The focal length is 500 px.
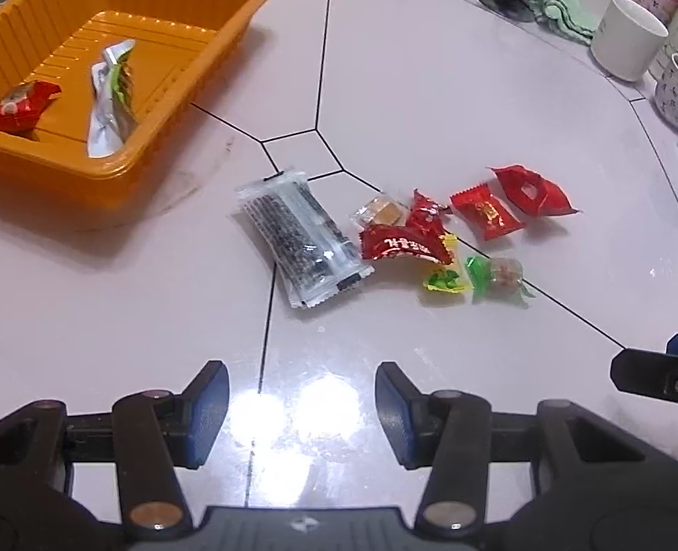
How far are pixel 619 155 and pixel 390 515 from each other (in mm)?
483

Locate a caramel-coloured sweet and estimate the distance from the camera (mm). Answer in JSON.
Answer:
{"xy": [379, 213], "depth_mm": 315}

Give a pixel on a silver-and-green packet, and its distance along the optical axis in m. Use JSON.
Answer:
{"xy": [109, 96], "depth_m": 0.312}

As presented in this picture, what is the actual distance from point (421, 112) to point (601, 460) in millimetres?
369

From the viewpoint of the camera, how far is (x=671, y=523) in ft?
0.172

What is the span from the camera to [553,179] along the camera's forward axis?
1.280 ft

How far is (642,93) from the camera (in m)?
0.519

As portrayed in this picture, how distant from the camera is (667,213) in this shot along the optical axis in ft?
1.325

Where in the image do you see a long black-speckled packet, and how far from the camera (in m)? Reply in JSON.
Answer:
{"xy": [302, 236], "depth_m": 0.285}

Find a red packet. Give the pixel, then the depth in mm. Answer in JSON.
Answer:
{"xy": [20, 113], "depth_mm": 283}

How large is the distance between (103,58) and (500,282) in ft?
1.104

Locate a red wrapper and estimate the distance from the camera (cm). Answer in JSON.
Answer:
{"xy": [400, 244], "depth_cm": 28.7}

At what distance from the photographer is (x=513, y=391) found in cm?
28.3

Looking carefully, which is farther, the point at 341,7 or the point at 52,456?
the point at 341,7

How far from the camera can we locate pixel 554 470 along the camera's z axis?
0.070m

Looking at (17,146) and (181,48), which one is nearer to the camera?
(17,146)

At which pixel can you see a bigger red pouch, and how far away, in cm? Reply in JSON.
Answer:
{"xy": [530, 190], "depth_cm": 34.4}

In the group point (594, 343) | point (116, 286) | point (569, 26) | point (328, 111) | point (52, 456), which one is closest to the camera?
point (52, 456)

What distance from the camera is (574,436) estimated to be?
0.083m

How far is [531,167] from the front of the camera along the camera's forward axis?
0.391m

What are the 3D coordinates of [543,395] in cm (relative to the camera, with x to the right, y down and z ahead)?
(12.6, 7.4, 28.5)

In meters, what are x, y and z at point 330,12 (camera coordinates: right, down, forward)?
(-0.006, -0.270, 0.467)

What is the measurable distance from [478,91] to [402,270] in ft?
0.745
